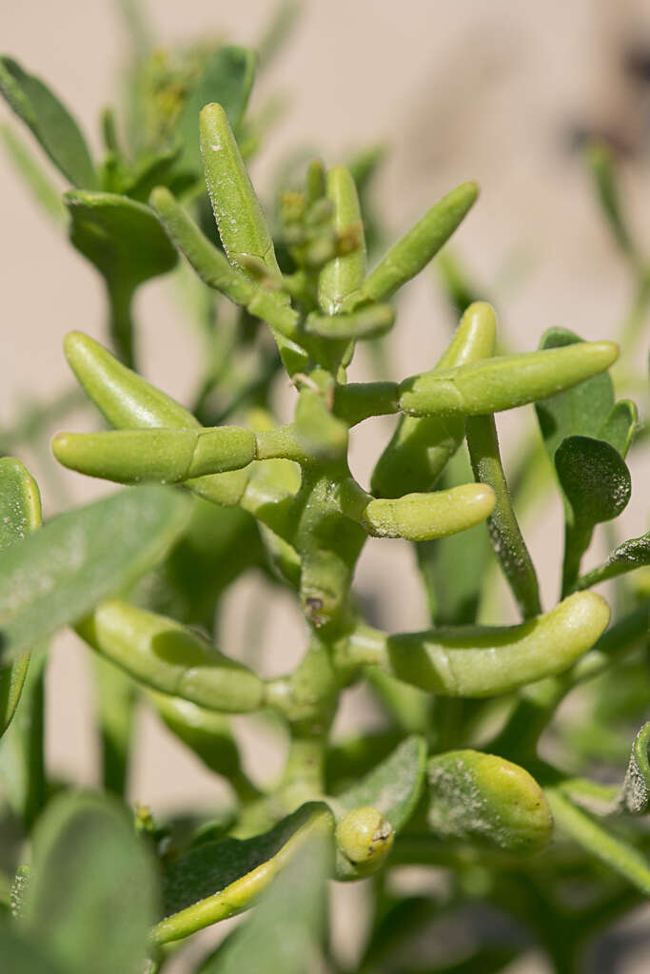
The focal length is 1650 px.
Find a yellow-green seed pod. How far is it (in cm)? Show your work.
Pixel: (482, 651)
Edges: (340, 666), (601, 633)
Size in the image = √((601 - 340)² + (666 - 633)²) = 263 px
Real size ≈ 2.2 cm
Distance = focal length × real size / size in the image = 1650 × 2.2 / 263 = 13.8 cm
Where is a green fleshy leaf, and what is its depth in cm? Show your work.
Pixel: (232, 873)
Edges: (154, 931), (327, 810)
Size in the image = √((327 - 154)² + (931 - 810)²) = 211 px
Real size ≈ 1.7 cm
Distance = focal length × real size / size in the image = 1650 × 1.7 / 211 = 13.3 cm
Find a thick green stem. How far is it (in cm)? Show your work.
Pixel: (502, 516)
Edges: (475, 416), (531, 614)
Size in the image = √((531 - 475)² + (614 - 416)²) = 206 px
Real size ≈ 1.7 cm
Distance = focal length × real size / size in the image = 1650 × 1.7 / 206 = 13.6 cm
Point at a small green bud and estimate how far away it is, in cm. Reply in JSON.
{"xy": [364, 839], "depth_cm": 13.0}
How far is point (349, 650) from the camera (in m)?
0.142
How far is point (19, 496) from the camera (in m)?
0.132
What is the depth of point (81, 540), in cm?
11.3
